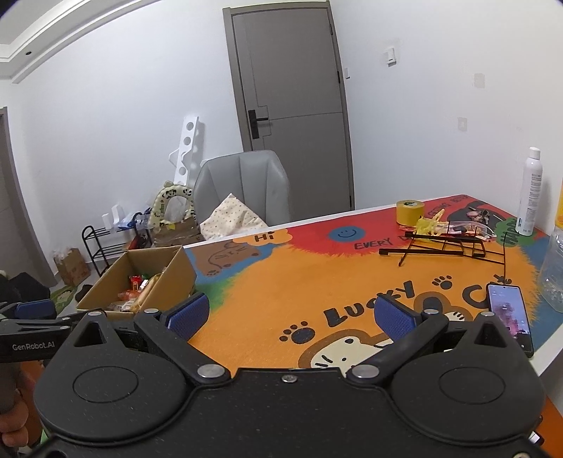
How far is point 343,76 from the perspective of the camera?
1816 millimetres

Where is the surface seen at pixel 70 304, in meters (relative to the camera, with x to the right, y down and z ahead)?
(-1.909, 0.625, 1.646)

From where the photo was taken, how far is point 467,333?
6.8 cm

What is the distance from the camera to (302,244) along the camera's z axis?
63.8 centimetres

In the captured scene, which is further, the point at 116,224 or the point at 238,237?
the point at 116,224

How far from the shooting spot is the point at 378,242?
0.595 m

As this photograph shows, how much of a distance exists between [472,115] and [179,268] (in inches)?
40.14

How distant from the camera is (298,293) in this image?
47.1cm

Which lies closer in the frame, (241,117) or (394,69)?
(394,69)

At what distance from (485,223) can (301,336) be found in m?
0.594

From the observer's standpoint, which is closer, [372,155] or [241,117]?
[372,155]

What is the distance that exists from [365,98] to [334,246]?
4.638 ft

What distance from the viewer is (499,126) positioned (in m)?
0.595

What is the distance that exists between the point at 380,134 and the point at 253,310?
144.4cm

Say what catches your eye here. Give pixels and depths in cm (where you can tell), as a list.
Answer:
- clear jar (554, 271)
- colourful cartoon mat (281, 282): 50.9 cm
- black wire rack (443, 244)
- yellow tape roll (409, 212): 62.7 cm
- phone (510, 317)
- white spray bottle (531, 192)

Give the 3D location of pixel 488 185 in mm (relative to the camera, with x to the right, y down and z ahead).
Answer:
(700, -166, 720)

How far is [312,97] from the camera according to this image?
6.203ft

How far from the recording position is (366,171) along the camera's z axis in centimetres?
188.1
